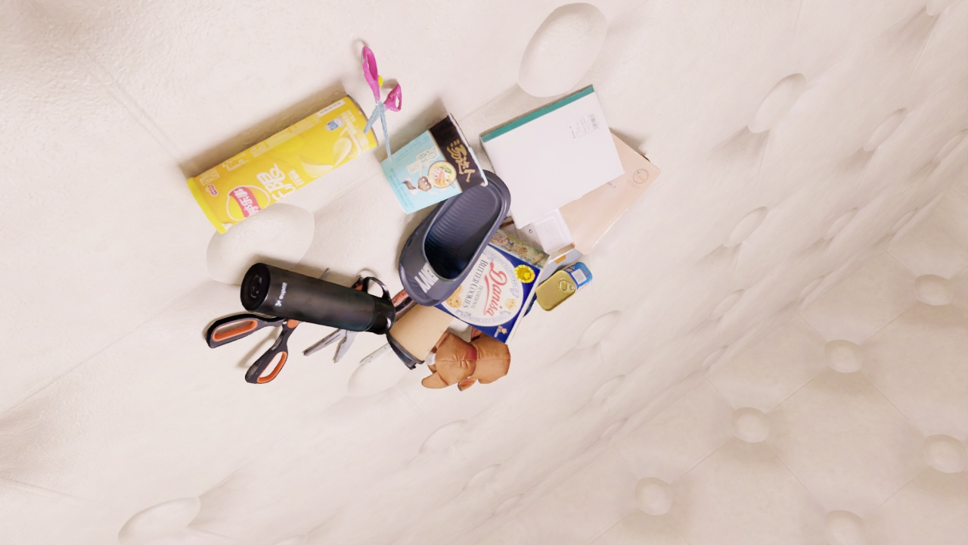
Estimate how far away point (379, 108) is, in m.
0.811
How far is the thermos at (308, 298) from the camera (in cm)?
103.0
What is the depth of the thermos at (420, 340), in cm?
124.5
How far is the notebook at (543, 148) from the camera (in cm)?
106.4
